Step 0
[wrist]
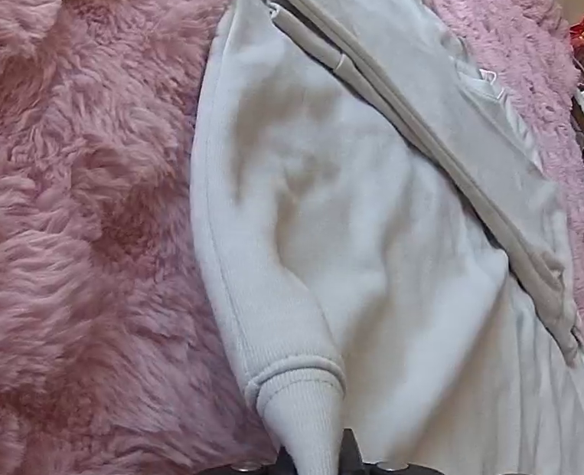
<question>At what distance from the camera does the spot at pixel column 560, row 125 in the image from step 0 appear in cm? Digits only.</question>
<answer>111.9</answer>
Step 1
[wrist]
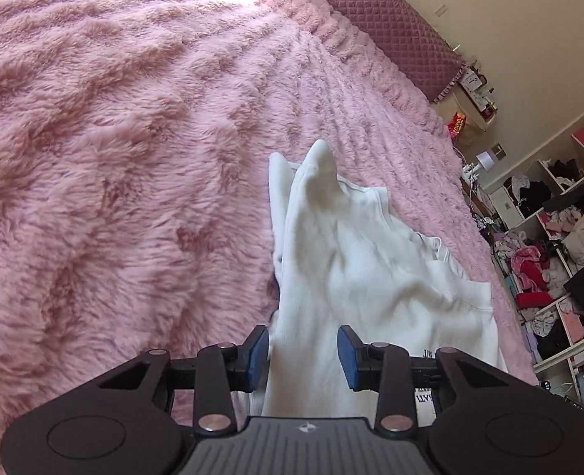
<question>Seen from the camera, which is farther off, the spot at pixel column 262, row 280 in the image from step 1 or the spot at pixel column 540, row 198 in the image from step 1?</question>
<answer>spot at pixel column 540, row 198 in the image from step 1</answer>
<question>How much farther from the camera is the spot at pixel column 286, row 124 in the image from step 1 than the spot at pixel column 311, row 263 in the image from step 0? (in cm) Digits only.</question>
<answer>12.8</answer>
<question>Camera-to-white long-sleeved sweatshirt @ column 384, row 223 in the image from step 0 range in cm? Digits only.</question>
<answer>31.3</answer>
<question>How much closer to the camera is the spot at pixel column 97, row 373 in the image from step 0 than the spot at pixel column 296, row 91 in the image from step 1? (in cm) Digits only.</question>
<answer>34.3</answer>
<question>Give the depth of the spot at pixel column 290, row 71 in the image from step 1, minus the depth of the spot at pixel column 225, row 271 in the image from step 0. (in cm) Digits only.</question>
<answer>40.5</answer>
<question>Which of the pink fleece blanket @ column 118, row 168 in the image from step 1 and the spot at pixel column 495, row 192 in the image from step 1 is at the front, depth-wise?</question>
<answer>pink fleece blanket @ column 118, row 168 in the image from step 1</answer>
